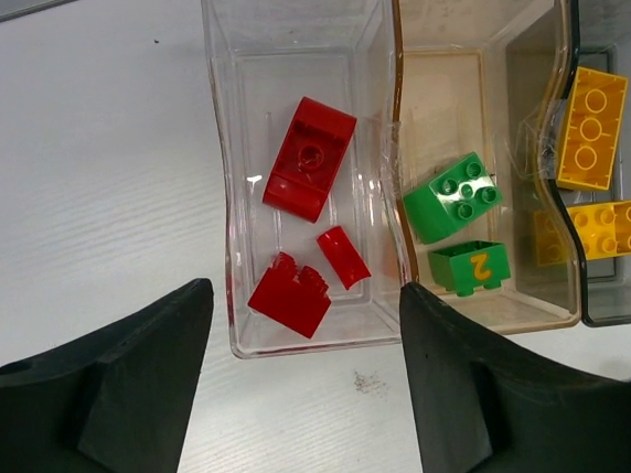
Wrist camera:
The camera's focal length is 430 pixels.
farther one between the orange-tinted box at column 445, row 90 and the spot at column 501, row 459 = orange-tinted box at column 445, row 90
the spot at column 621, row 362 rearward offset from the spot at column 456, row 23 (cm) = 5.1
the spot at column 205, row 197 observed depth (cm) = 24.3
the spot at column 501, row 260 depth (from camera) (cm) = 22.4
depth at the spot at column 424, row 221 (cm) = 23.7
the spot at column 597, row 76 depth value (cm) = 23.3
